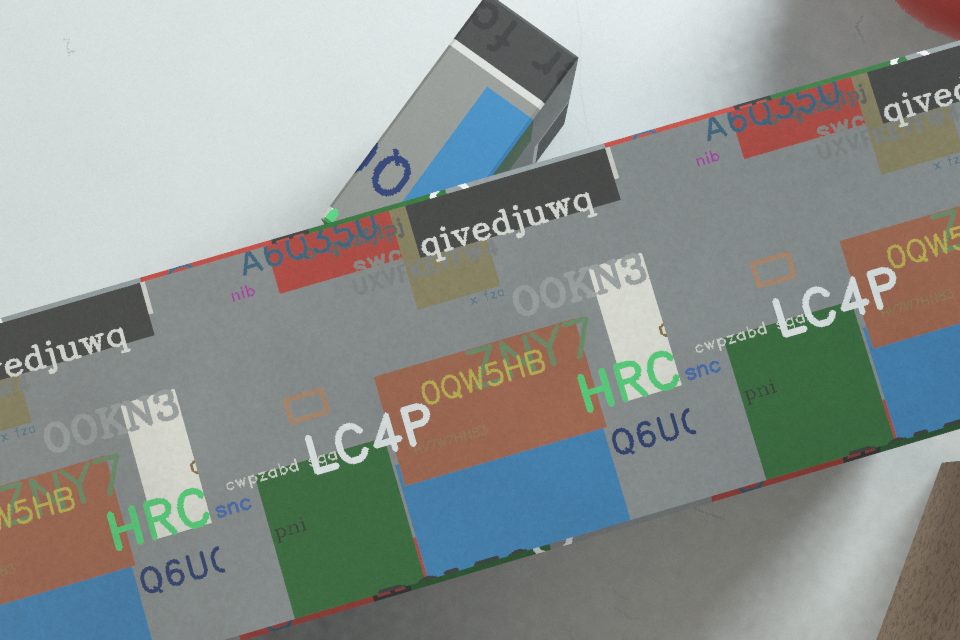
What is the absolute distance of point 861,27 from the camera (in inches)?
22.77

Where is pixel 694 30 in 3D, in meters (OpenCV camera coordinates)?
(0.063, -0.085, 0.578)

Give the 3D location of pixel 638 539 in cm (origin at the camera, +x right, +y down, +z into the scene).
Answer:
(4.5, 6.3, 56.4)

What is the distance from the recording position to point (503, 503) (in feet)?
0.868

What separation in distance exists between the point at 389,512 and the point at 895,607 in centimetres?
32.1

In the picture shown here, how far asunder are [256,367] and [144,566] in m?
0.030

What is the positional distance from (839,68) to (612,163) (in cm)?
32.5

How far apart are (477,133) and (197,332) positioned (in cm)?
22.8

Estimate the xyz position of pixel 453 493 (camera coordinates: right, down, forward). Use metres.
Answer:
(-0.004, 0.023, 0.265)

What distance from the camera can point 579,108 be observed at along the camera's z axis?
1.891 feet

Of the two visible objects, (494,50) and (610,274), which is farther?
(494,50)

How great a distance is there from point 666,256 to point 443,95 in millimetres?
228

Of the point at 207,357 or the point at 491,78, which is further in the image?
the point at 491,78

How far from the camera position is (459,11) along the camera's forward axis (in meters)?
0.579

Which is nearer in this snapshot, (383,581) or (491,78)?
(383,581)

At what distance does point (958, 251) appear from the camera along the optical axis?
0.268m

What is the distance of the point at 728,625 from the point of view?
0.562 meters

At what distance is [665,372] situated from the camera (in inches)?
10.48

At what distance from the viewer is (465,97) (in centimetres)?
48.8

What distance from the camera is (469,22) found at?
1.606 feet

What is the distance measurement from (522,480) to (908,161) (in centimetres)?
6.8
